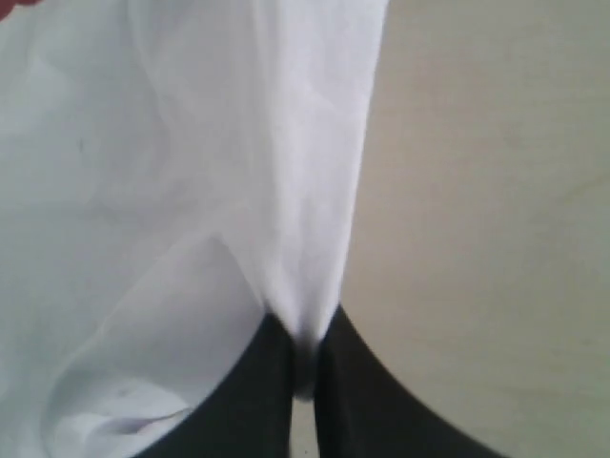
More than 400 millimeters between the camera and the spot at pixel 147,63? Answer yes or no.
no

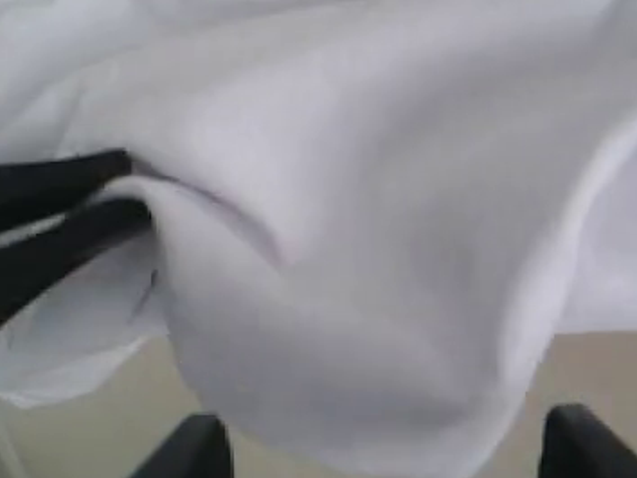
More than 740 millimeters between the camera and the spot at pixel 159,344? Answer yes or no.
no

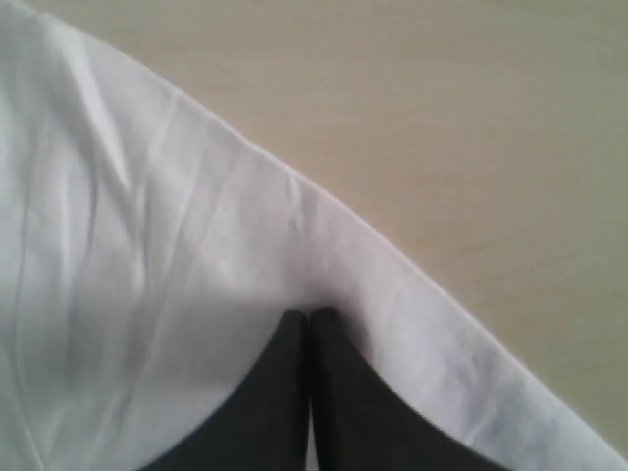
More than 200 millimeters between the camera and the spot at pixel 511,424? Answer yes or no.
no

